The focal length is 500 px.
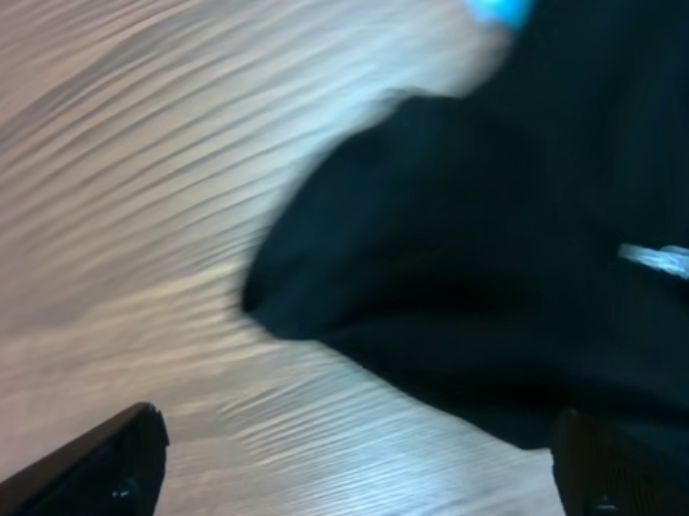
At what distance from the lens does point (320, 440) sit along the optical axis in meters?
0.27

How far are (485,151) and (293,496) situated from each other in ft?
0.71

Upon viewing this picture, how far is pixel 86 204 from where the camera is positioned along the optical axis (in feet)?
0.85

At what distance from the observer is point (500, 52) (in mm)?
219

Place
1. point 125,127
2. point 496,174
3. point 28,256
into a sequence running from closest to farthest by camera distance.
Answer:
1. point 496,174
2. point 125,127
3. point 28,256

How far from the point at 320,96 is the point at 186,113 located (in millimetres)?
67

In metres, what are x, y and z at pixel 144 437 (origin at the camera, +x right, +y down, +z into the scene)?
(-0.035, 0.032, 0.088)

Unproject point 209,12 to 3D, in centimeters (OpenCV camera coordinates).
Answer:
(-6.3, -11.5, 23.1)

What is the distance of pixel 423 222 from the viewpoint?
235 millimetres

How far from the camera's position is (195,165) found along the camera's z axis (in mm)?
248

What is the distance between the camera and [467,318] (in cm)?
24.2

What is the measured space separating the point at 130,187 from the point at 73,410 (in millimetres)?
136

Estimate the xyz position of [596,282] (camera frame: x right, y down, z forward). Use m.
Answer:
(0.119, 0.012, 0.229)

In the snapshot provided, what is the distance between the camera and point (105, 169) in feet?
0.83

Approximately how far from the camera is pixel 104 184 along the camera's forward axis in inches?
10.08

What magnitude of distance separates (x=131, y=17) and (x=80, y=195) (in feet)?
0.30

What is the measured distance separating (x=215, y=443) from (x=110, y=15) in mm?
229

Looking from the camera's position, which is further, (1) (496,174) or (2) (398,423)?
(2) (398,423)

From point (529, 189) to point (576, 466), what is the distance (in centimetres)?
16.4

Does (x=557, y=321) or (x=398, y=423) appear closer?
(x=557, y=321)

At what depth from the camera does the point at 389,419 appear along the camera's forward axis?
0.870ft

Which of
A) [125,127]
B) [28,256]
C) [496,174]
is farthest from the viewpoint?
[28,256]
